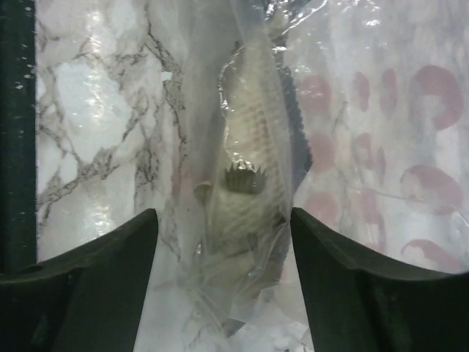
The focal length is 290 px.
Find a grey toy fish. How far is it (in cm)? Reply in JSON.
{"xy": [246, 197], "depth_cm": 13.1}
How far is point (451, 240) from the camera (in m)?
0.229
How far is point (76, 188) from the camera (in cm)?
17.0
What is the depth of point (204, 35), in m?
0.182
